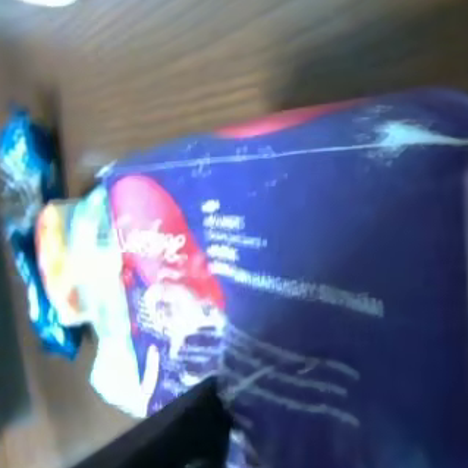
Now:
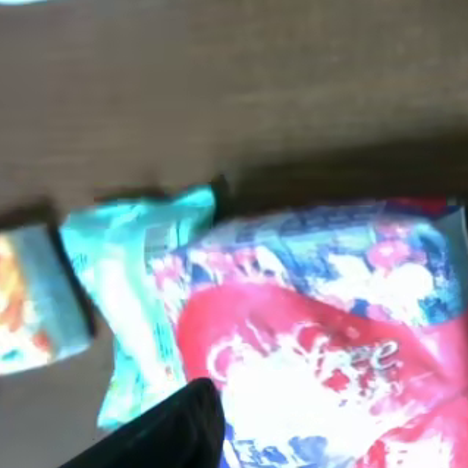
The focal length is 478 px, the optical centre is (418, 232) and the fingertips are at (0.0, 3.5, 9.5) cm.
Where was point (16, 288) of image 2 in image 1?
[58, 250]
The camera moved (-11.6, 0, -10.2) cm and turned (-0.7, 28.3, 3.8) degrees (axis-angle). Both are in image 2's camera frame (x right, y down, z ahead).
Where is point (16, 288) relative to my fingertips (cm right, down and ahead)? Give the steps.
Same point in image 1: (58, 250)
Lens distortion: small
Without the rotation = (58, 250) rotated by (0.7, -28.3, -3.8) degrees = (-614, 316)
Shift in x = -614 - 16 = -630 px
Pixels from centre = -614 - 418 = -1032 px
Depth = (focal length × move right - pixels from centre × move ahead) / shift = (478 × (-11.6) - (-1032) × (-10.2)) / (-630) = (-5544.8 - 10526.4) / (-630) = -16071.2 / (-630) = 25.5 cm
Right of the camera ≈ -21.7 cm
Down from the camera ≈ 3.0 cm
From the fingertips = (right, down, depth) - fingertips = (-21.7, 3.0, 25.5) - (0.0, 3.5, 9.5) = (-21.7, -0.5, 16.0) cm
Between the fingers? no
